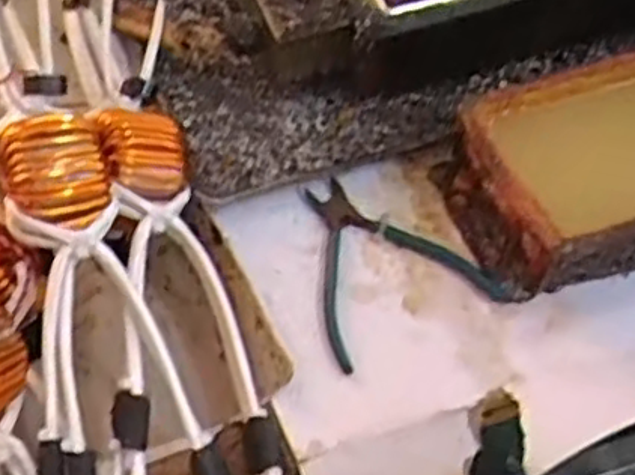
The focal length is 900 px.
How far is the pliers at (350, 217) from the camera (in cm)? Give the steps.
Opposite edges: (336, 363), (507, 285)
Actual size across the line of sight: about 13.1 cm
Size in pixels = sqrt((507 - 336)^2 + (363 - 285)^2) = 188 px
Distance from the camera = focal length * actual size / size in pixels = 900 * 13.1 / 188 = 62.7 cm
